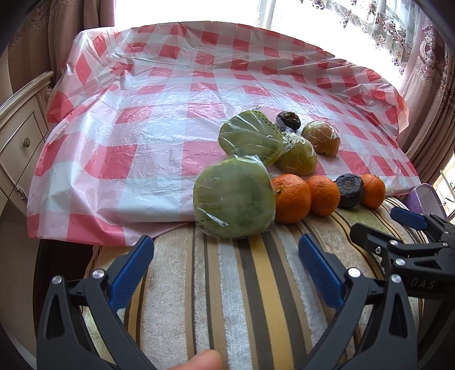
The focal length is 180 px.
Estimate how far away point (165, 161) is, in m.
0.175
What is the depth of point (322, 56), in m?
0.487
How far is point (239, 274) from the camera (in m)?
0.098
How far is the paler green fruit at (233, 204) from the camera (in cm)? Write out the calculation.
Actual size ~ 5.6 cm
Endpoints: (232, 158), (235, 237)
Apparent size = sqrt((235 - 232)**2 + (237 - 158)**2) = 79 px
Distance from the camera = focal length * actual size / apparent size = 180 * 5.6 / 79 = 12.8 cm
